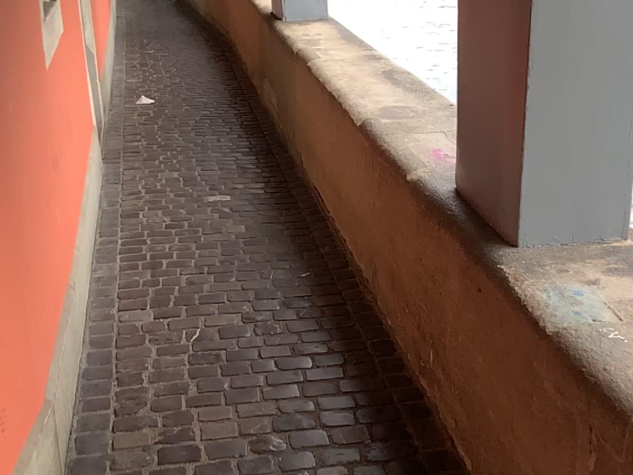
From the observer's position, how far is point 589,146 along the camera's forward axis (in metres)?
2.08

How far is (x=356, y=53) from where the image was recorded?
460cm

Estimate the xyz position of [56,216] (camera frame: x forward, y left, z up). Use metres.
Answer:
(2.76, 0.75, 0.06)

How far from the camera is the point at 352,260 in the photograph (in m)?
3.63

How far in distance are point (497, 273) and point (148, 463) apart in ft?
3.32

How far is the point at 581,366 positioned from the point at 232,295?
1.94m

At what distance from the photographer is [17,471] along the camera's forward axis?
197 cm

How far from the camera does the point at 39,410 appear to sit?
7.16 ft

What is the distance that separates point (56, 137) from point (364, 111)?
3.66 feet

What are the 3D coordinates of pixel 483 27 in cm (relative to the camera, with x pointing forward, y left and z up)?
(219, -39, 49)

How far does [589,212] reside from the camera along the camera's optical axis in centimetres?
213

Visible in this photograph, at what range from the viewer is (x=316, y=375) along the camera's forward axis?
9.25ft

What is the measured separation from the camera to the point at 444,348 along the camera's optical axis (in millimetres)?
2456

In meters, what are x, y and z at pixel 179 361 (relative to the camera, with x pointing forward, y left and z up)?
(2.91, 0.42, -0.38)

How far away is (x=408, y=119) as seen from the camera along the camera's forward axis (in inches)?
130
